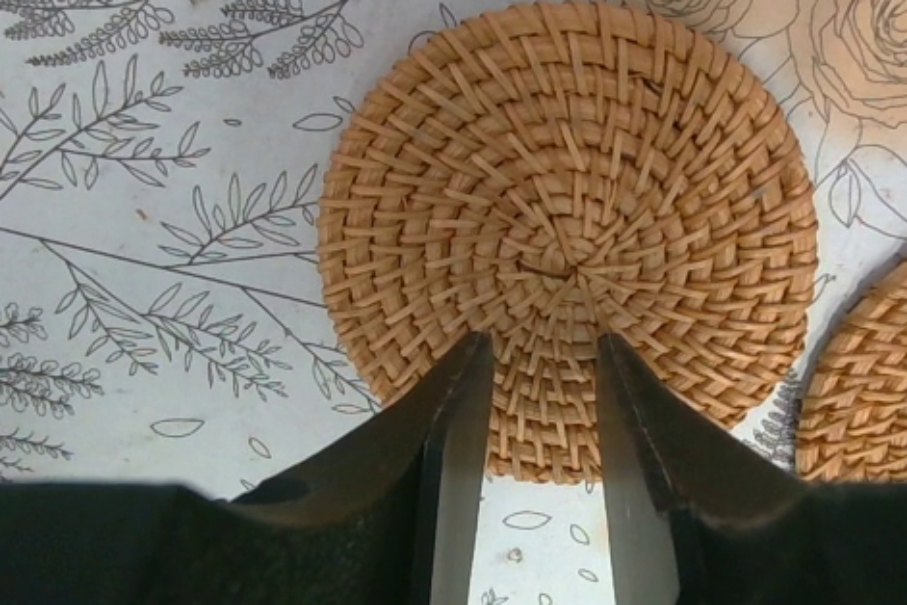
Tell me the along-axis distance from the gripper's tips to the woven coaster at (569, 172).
About 0.020m, forward only.
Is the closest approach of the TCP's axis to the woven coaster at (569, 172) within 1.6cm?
nope
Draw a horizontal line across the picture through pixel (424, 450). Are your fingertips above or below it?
The fingertips appear above pixel (424, 450) in the picture.
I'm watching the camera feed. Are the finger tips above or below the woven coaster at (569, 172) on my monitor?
In the photo, the finger tips are below the woven coaster at (569, 172).
